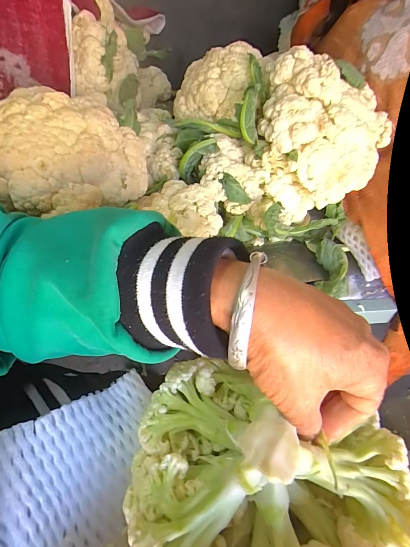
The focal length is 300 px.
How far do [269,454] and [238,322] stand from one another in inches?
3.30

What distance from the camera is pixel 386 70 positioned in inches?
16.81

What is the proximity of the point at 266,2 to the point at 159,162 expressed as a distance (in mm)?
781

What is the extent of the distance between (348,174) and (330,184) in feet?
0.11

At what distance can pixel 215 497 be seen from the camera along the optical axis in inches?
6.36

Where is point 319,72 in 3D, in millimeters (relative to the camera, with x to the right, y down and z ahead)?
(133, -234, 354)

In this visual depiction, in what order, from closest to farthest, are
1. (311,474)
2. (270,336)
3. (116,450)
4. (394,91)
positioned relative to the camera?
(270,336) → (311,474) → (116,450) → (394,91)

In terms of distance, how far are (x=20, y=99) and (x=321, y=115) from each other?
33.2 cm

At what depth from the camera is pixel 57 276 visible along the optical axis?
170 mm

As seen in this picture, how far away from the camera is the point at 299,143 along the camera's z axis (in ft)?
1.20

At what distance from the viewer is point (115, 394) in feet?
0.85

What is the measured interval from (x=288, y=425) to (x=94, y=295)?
13.3 centimetres

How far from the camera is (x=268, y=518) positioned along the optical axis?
0.16 metres

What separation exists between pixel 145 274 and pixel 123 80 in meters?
0.57

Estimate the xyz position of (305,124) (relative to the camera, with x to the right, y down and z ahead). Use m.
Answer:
(0.118, -0.175, 0.357)

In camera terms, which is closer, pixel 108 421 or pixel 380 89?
pixel 108 421

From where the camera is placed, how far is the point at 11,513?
193mm

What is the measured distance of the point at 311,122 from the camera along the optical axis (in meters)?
0.36

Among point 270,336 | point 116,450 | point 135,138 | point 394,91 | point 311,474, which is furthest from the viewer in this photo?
point 394,91

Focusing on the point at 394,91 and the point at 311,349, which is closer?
the point at 311,349

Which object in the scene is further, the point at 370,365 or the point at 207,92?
the point at 207,92

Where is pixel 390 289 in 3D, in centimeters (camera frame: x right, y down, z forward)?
(26.2, 2.2, 42.9)

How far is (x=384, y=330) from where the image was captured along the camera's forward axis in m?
0.46
